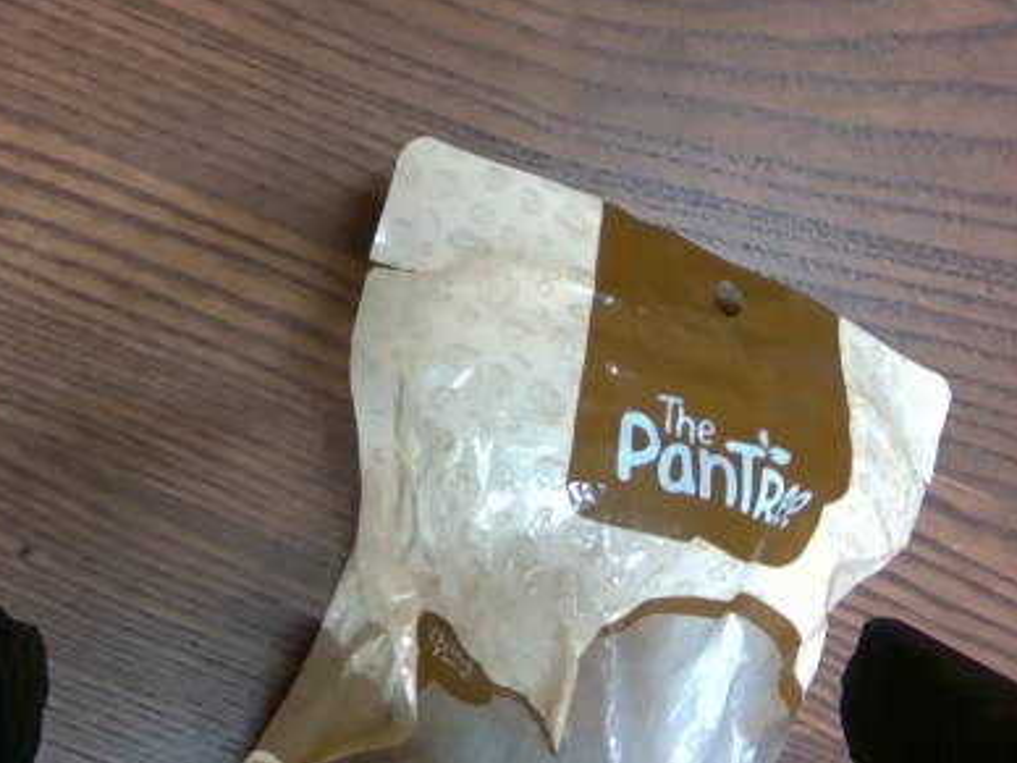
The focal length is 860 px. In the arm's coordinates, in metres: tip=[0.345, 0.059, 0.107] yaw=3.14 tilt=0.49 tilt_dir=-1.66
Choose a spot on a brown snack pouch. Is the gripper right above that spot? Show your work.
Brown snack pouch: pixel (651, 436)
Going straight down, the gripper lands at: (414, 546)
Error right in the picture ~ 0.043 m
Error up in the picture ~ 0.021 m
Picture right, in the arm's axes = (cos(yaw), sin(yaw)) = (cos(3.14), sin(3.14)) = (-1.000, 0.002)
Picture up, in the arm's axes = (-sin(yaw), cos(yaw)) = (-0.002, -1.000)
Move = error right * picture right + error up * picture up = 0.043 * (-1.000, 0.002) + 0.021 * (-0.002, -1.000) = (-0.043, -0.021) m
Goal = tip + move = (0.345, 0.059) + (-0.043, -0.021) = (0.302, 0.038) m
Length of the move = sqrt((-0.043)**2 + (-0.021)**2) = 0.048 m
Lined up (within 0.02 m)? 0.048 >= 0.02, so no
